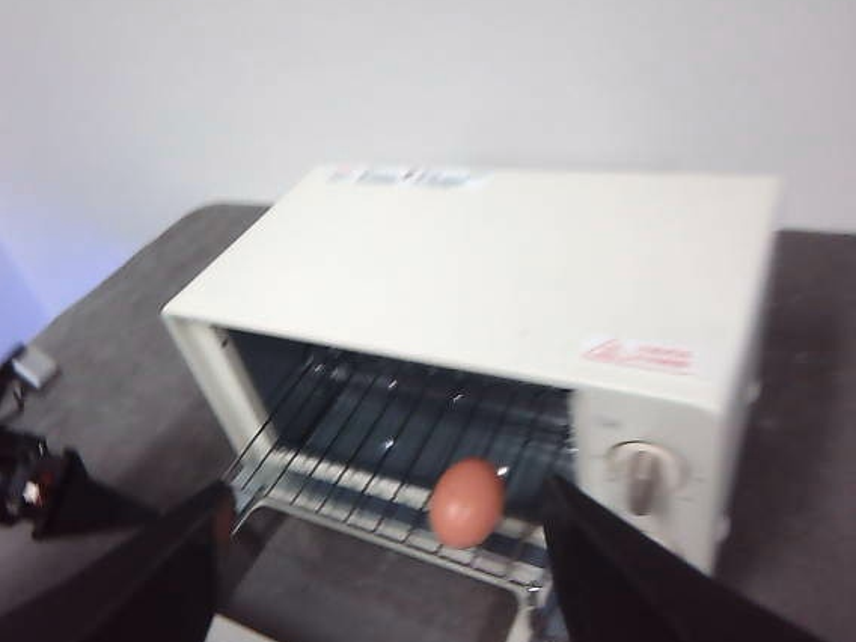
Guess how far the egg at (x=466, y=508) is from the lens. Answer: Approximately 42.4 cm.
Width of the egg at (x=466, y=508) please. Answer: Approximately 4.7 cm.
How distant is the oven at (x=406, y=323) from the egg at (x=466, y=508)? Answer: Approximately 12.4 cm.
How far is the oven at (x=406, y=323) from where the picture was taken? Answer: Approximately 39.7 cm.
